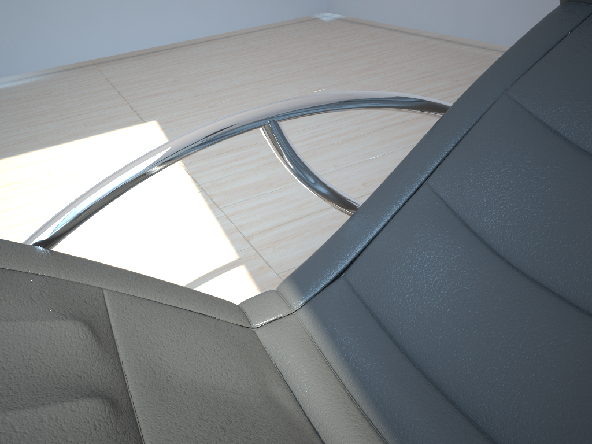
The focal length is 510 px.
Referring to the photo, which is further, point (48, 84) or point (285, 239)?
point (48, 84)

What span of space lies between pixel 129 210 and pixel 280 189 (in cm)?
59

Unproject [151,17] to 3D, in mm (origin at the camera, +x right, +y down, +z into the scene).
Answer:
(-1254, -1774, 4438)

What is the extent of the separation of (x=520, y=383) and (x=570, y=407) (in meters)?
0.06

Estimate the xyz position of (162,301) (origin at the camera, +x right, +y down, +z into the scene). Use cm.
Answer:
(-19, 11, 72)

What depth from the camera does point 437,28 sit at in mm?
3848

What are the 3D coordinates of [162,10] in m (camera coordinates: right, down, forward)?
(-1.16, -1.84, 4.46)

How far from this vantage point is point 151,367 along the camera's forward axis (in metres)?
0.60

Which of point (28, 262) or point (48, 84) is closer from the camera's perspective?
point (28, 262)

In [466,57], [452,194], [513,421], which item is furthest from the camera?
[466,57]

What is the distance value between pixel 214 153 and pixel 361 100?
1635mm

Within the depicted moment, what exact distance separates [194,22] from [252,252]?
3.61 metres

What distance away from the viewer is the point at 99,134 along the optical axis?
9.21ft

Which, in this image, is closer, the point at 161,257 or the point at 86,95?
the point at 161,257

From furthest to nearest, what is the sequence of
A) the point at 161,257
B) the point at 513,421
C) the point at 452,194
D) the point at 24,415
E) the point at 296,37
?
the point at 296,37
the point at 161,257
the point at 452,194
the point at 513,421
the point at 24,415

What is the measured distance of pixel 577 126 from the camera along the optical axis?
2.50ft

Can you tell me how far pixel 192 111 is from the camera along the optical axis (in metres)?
2.99

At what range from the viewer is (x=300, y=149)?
234 cm

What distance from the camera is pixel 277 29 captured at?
490cm

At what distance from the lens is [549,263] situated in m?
0.68

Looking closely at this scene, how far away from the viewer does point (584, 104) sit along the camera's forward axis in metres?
0.77

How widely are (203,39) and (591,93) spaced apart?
4414 mm

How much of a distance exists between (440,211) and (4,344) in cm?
61
